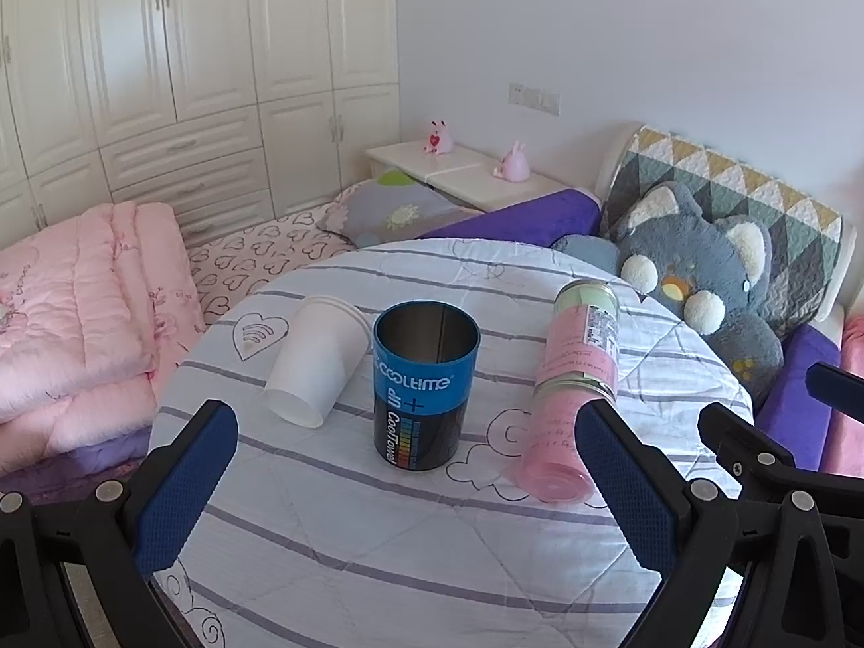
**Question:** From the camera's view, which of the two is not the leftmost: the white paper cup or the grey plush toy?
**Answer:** the grey plush toy

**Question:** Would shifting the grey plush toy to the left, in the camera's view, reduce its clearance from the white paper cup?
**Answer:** yes

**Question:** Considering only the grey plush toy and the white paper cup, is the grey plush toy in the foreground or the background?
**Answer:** the background

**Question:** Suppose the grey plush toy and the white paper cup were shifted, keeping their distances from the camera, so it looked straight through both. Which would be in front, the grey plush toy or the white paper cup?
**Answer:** the white paper cup

